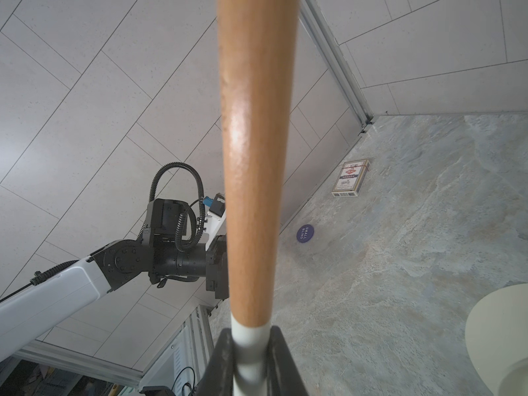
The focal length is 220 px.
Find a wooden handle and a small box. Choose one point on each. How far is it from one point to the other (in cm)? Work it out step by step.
Wooden handle: at (257, 25), depth ~ 3.6 cm
Small box: at (354, 169), depth ~ 54.2 cm
Offset in the image plane ~ 26.5 cm
Depth offset = 54.2 - 3.6 = 50.6 cm
Total distance = sqrt(offset in the image plane**2 + depth offset**2) = sqrt(26.5**2 + 50.6**2) = 57.1 cm
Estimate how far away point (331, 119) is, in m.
0.637
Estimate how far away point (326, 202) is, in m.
0.565
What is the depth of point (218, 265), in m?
0.365
